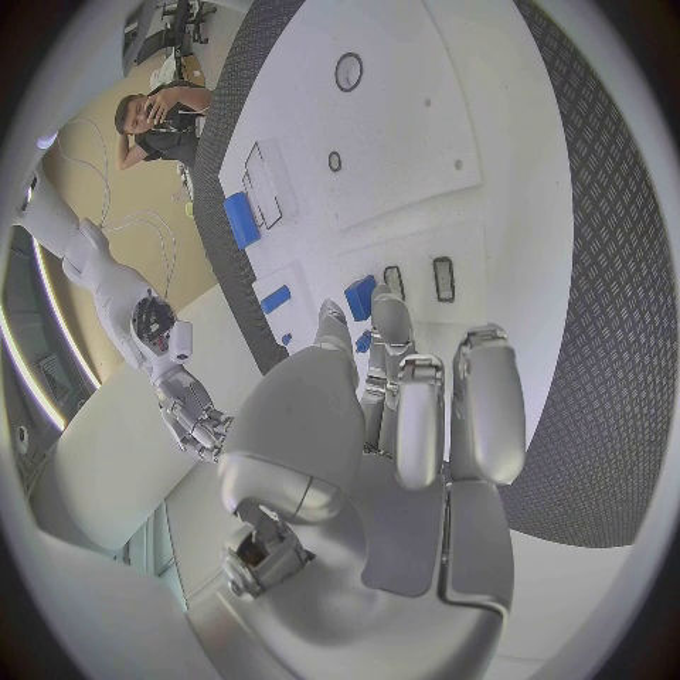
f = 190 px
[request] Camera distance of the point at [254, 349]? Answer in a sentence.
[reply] Looking through the camera, the point at [254, 349] is about 56 cm away.
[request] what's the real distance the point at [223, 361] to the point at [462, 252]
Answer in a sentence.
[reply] In the real scene, the point at [223, 361] and the point at [462, 252] are separated by 171 cm, point to point.
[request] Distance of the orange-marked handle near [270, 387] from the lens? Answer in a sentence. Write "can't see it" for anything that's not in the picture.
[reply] can't see it
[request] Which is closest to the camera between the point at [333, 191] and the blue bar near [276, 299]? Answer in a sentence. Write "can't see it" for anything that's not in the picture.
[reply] Between the point at [333, 191] and the blue bar near [276, 299], the one more in the foreground is the point at [333, 191].
